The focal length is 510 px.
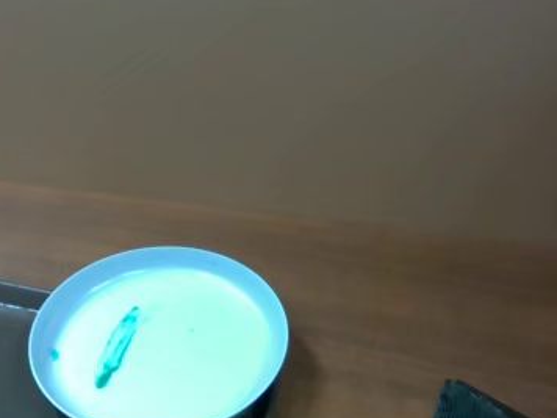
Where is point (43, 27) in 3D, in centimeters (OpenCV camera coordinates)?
(-28.0, -21.8, 56.8)

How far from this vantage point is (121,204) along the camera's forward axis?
62.4cm

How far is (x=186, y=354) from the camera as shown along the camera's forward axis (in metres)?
0.356

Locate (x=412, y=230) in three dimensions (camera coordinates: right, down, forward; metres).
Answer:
(0.151, 0.026, 0.626)

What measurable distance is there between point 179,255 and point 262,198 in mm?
218

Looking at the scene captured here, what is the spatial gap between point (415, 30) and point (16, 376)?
1.586ft

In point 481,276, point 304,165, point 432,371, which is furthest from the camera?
point 304,165

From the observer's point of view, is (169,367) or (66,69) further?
(66,69)

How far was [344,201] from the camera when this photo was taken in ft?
2.038

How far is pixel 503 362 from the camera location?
1.376ft

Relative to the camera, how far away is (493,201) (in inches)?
23.79

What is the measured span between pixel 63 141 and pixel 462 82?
469 millimetres

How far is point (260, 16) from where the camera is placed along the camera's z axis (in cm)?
54.6

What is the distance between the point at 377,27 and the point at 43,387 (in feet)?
1.496

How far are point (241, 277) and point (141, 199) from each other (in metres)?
0.278

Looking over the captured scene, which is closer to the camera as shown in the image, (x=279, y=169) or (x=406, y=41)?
(x=406, y=41)

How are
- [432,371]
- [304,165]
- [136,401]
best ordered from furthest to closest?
[304,165] → [432,371] → [136,401]

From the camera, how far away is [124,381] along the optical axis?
330 mm

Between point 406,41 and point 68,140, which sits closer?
point 406,41

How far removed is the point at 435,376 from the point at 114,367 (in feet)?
0.764

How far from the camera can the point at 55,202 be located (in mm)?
612

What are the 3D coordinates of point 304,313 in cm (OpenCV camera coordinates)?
(2.0, 9.0, 44.7)

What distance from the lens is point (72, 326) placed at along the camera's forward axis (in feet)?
1.198
